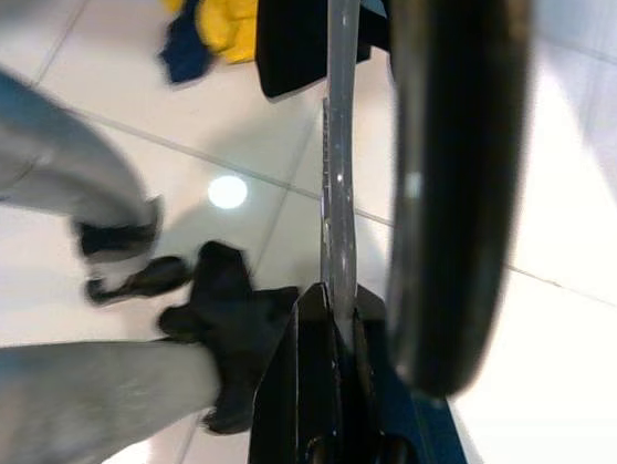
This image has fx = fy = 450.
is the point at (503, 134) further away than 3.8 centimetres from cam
yes
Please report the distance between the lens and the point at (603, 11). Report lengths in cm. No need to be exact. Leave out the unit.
99
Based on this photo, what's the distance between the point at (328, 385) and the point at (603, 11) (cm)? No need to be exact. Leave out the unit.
122
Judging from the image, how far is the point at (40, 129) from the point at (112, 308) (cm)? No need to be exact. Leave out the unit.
49
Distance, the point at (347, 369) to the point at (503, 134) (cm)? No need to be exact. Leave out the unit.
4
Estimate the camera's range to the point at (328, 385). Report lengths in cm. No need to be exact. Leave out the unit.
7
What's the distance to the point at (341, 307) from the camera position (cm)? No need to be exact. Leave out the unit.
9
